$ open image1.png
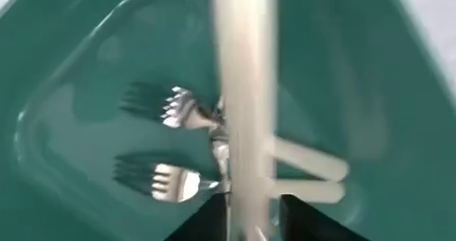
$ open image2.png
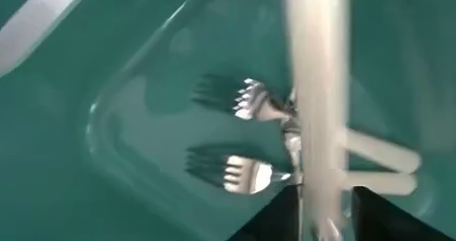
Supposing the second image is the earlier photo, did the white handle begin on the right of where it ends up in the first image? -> yes
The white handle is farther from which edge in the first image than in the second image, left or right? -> right
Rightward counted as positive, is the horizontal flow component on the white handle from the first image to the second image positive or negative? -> positive
